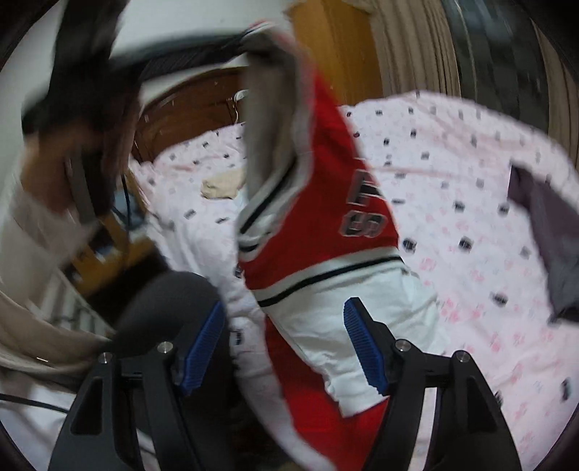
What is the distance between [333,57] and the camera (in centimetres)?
130.9

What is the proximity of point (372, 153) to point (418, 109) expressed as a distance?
0.319m

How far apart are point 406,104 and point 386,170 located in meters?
0.467

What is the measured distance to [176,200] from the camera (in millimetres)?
678

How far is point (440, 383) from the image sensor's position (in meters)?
0.058

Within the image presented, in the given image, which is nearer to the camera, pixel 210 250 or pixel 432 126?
pixel 210 250

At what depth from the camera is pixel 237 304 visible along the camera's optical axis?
31.9 centimetres

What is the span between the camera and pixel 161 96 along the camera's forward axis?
1065mm

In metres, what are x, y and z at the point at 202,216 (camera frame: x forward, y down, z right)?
(0.543, -0.069, -0.210)

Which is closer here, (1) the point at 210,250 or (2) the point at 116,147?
(2) the point at 116,147

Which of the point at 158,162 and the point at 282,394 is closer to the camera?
the point at 282,394

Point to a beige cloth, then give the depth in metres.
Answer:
[221,188], 0.630 metres

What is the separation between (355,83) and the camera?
1.571 meters

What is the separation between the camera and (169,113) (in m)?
1.138

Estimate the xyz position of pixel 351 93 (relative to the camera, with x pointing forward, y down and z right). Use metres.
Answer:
(1.584, -1.329, 0.608)

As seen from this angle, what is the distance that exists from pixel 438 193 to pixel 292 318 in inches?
18.68

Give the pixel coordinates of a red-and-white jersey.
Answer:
[318,203]

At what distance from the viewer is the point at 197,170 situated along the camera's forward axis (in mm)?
956

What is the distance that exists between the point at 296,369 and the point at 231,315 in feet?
0.458
